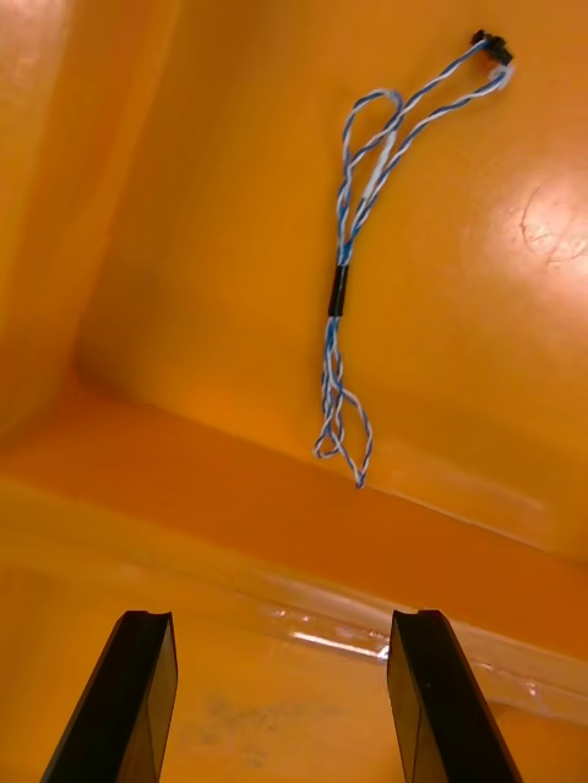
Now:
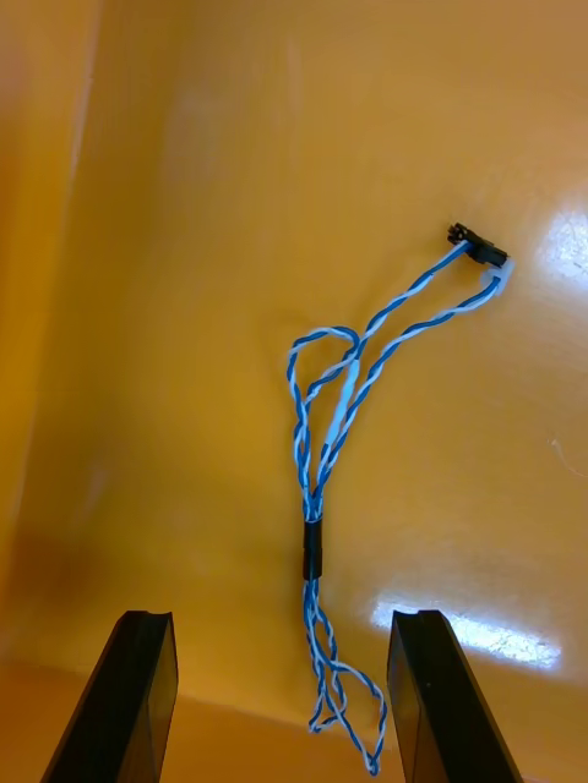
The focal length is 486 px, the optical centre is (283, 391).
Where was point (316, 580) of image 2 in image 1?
[338, 318]
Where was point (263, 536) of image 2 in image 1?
[302, 280]
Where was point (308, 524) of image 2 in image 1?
[339, 267]
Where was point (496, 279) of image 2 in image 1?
[503, 73]
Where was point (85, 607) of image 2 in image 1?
[152, 333]
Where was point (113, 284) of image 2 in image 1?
[218, 44]
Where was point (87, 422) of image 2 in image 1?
[179, 164]
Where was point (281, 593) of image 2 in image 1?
[308, 333]
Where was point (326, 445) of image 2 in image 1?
[362, 200]
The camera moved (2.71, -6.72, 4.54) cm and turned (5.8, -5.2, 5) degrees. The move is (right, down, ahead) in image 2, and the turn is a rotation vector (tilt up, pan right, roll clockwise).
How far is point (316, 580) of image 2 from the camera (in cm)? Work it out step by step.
Match in image 1: (338, 318)
Lens distortion: small
Corrected for the turn = (338, 318) rotated by (-5.8, 5.2, -5) degrees = (378, 361)
Disparity in y = 361 - 580 = -219 px
Pixels from centre = 361 - 391 = -30 px
Depth = (focal length * move down - pixels from centre * move ahead) / disparity = (486 * (-6.72) - (-30) * 4.54) / (-219) = (-3265.92 - (-136.2)) / (-219) = -3129.72 / (-219) = 14.3 cm
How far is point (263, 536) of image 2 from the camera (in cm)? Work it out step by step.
Match in image 1: (302, 280)
Lens distortion: small
Corrected for the turn = (302, 280) rotated by (-5.8, 5.2, -5) degrees = (338, 327)
Disparity in y = 327 - 536 = -209 px
Pixels from centre = 327 - 391 = -64 px
Depth = (focal length * move down - pixels from centre * move ahead) / disparity = (486 * (-6.72) - (-64) * 4.54) / (-209) = (-3265.92 - (-290.56)) / (-209) = -2975.36 / (-209) = 14.2 cm
